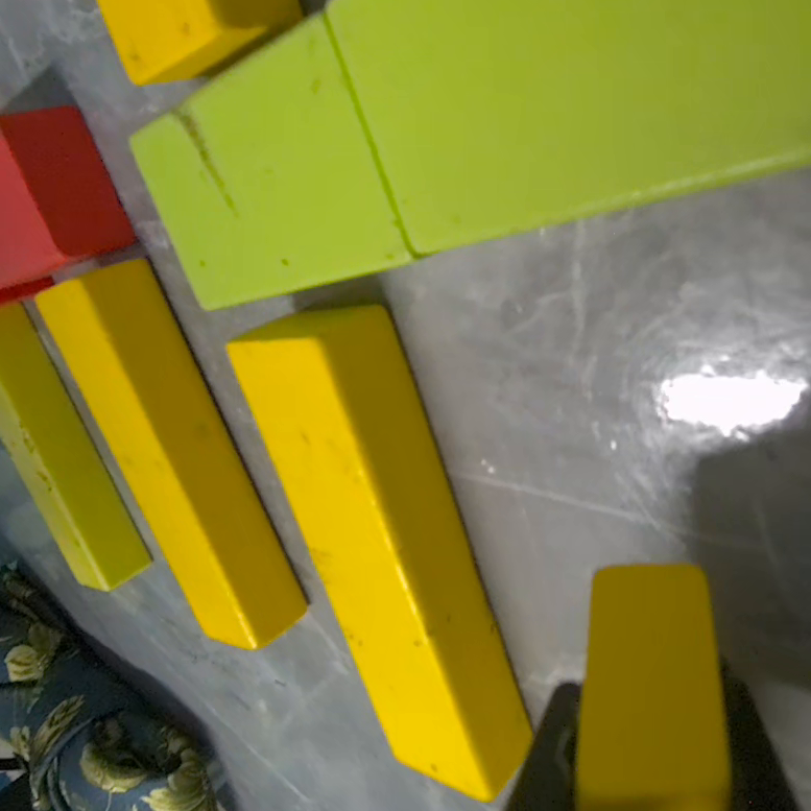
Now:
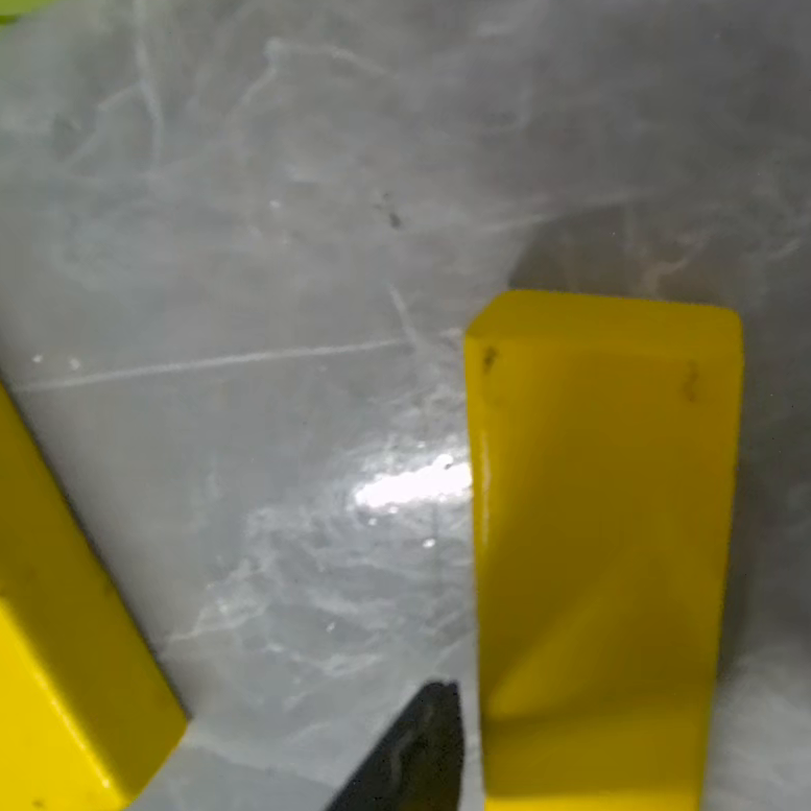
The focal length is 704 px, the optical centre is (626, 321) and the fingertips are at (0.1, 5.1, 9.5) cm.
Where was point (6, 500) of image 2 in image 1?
[438, 561]
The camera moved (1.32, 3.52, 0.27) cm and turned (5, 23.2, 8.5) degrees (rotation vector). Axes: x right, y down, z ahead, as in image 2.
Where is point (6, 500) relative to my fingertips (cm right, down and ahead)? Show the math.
In image 1: (438, 561)
Lens distortion: small
Corrected for the turn = (438, 561) rotated by (-5, -23.2, -8.5) degrees = (115, 752)
Disparity in y = 752 - 500 = 252 px
Pixels from centre = 752 - 321 = 431 px
Depth = (focal length · move down - pixels from centre · move ahead) / disparity = (704 · 3.52 - 431 · 0.27) / 252 = (2478.08 - 116.37) / 252 = 2361.71 / 252 = 9.4 cm
Right of the camera ≈ -8.3 cm
Down from the camera ≈ 2.2 cm
Offset = (right, down, depth) - fingertips = (-8.3, 2.2, 9.4) - (0.1, 5.1, 9.5) = (-8.4, -2.9, -0.1) cm
Would closing now pinch that exact spot? no
